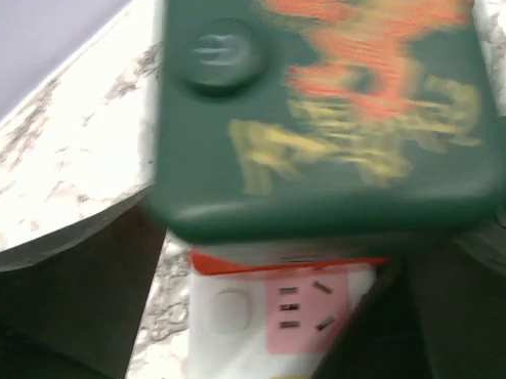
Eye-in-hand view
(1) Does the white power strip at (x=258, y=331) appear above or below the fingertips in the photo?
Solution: Below.
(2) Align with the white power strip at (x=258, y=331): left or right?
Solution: Left.
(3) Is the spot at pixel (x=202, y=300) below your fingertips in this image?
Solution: Yes.
